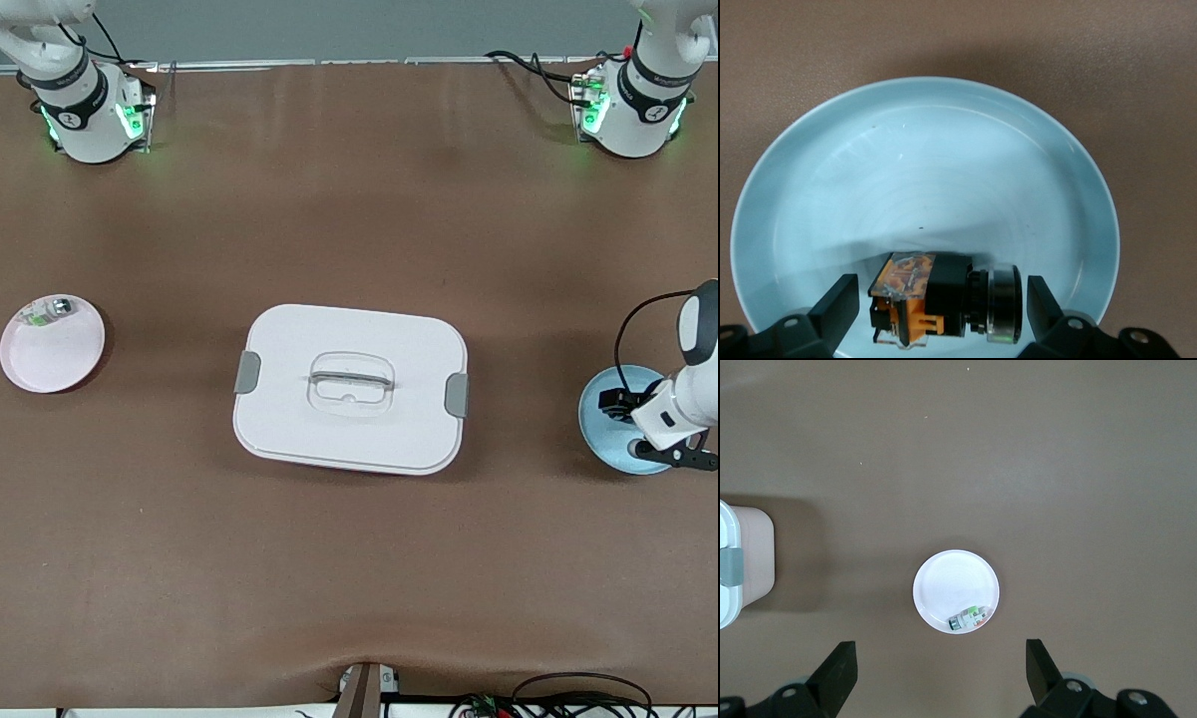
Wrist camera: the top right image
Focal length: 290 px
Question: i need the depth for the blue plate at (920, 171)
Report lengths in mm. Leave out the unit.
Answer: 140

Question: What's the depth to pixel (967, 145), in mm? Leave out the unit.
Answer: 136

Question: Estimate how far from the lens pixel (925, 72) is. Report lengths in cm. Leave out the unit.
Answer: 13.2

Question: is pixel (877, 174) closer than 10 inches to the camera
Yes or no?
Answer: Yes.

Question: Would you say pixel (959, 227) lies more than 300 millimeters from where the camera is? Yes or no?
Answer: No.

